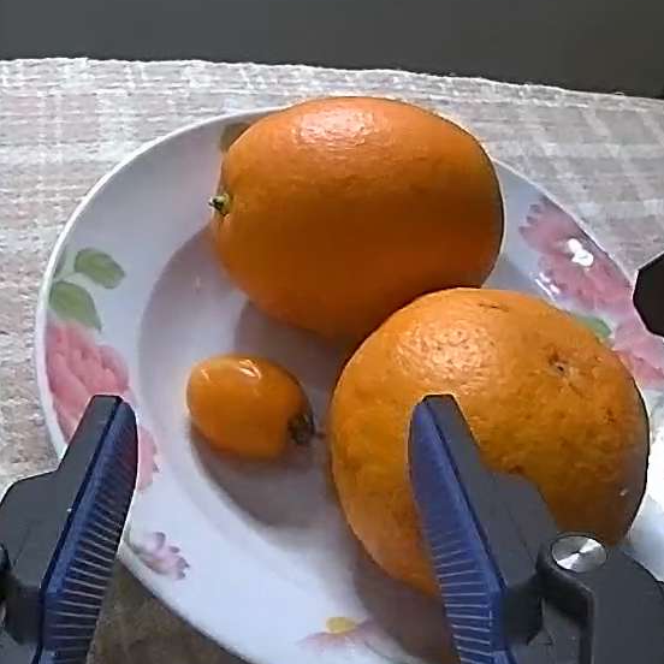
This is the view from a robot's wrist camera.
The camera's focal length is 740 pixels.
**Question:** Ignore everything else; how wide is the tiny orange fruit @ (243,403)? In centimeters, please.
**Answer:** 2.8

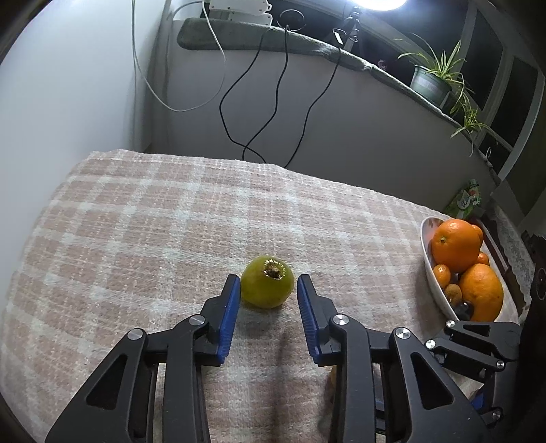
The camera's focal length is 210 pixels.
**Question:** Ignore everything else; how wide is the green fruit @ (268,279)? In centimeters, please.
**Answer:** 3.1

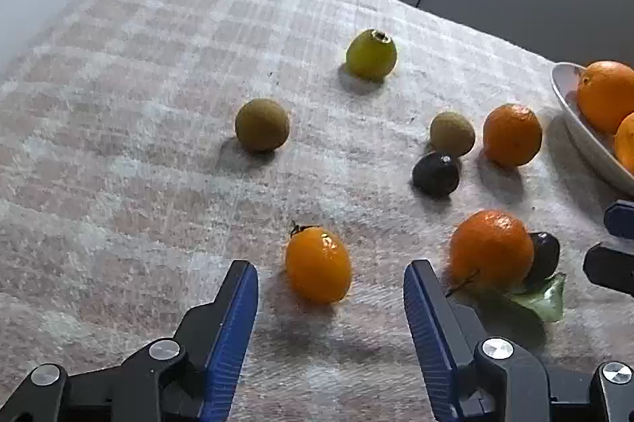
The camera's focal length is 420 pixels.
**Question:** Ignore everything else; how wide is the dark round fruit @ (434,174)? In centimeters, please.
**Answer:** 2.4

